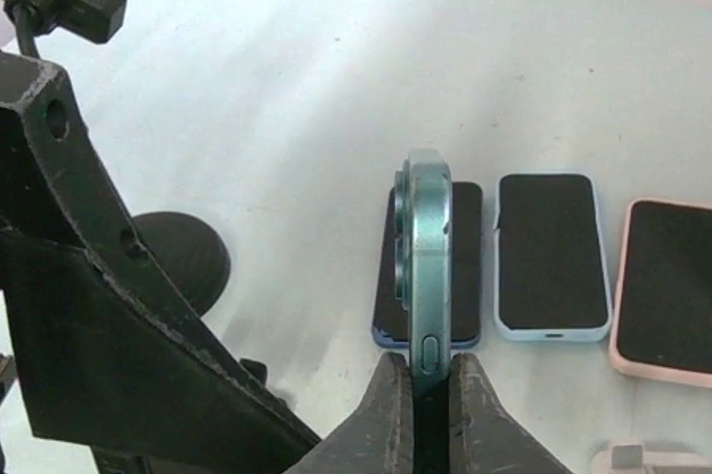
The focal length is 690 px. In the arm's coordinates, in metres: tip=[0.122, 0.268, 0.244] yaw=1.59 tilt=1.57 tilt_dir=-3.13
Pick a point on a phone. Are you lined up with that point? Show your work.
Phone: at (555, 301)
Going straight down, the gripper lands at: (432, 372)
Error right in the image: about 0.060 m
Error up in the image: about 0.198 m
Image right, in the arm's axes = (cos(yaw), sin(yaw)) = (cos(1.59), sin(1.59)) = (-0.019, 1.000)
Image up, in the arm's axes = (-sin(yaw), cos(yaw)) = (-1.000, -0.019)
Move = error right * image right + error up * image up = 0.060 * (-0.019, 1.000) + 0.198 * (-1.000, -0.019) = (-0.199, 0.056) m
Target = tip + move = (0.122, 0.268) + (-0.199, 0.056) = (-0.077, 0.324) m
Distance to move = sqrt((-0.199)^2 + 0.056^2) = 0.207 m
Lined up (within 0.02 m)? 0.207 >= 0.02, so no
